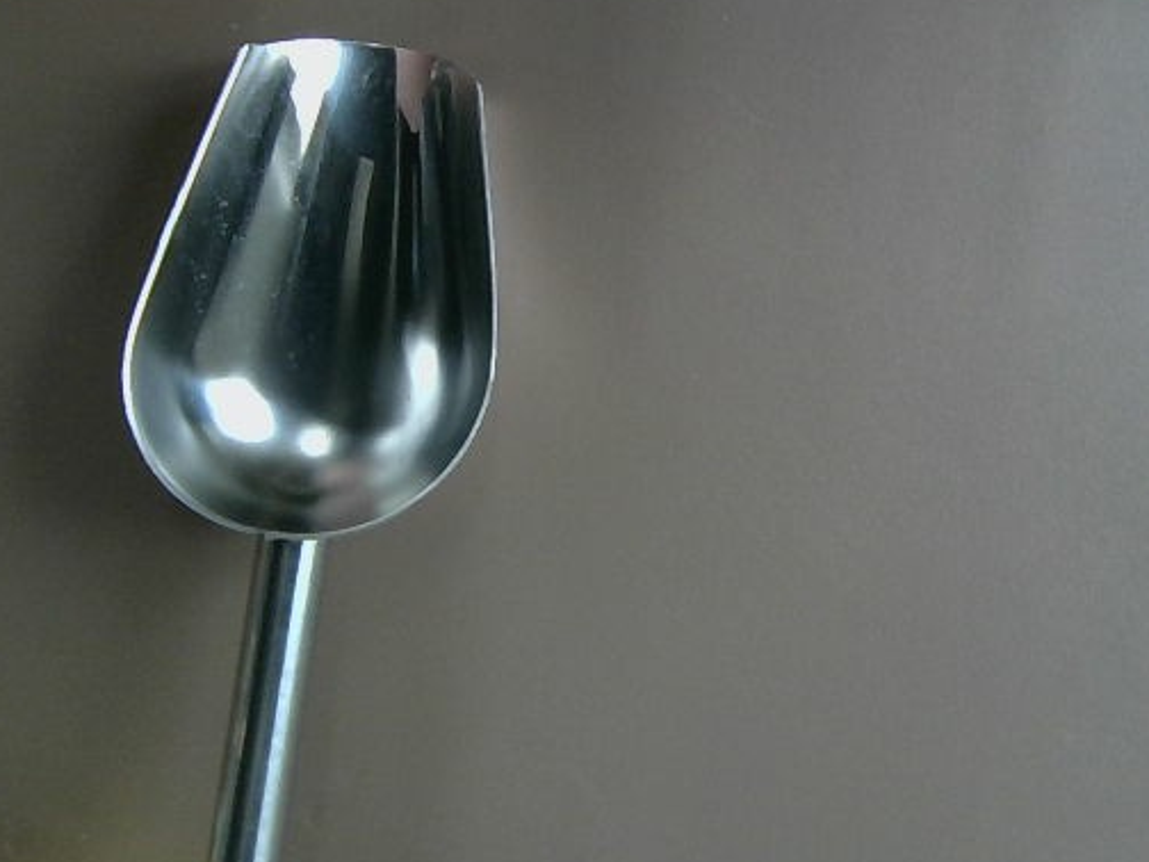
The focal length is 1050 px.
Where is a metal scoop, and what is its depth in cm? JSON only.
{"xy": [318, 354], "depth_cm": 30.4}
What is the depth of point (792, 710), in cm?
34.1
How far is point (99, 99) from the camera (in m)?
0.316
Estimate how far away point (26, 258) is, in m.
0.316
